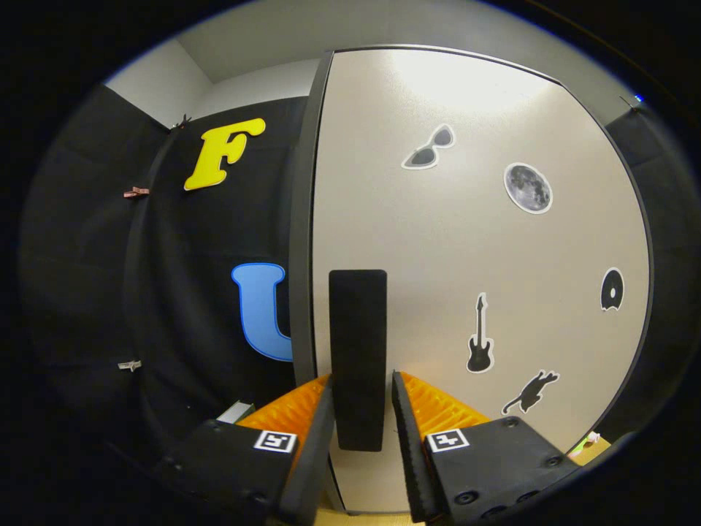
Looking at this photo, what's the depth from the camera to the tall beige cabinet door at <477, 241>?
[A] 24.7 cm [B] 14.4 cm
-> [B]
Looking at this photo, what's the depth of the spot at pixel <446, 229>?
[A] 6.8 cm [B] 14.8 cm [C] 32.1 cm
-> [B]
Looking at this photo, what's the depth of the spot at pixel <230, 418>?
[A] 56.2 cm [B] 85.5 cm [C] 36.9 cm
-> [C]
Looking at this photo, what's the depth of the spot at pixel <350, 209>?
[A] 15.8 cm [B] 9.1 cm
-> [A]
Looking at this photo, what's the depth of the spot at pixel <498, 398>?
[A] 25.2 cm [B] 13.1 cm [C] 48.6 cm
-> [B]
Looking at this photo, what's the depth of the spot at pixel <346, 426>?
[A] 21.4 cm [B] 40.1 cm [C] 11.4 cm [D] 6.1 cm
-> [C]
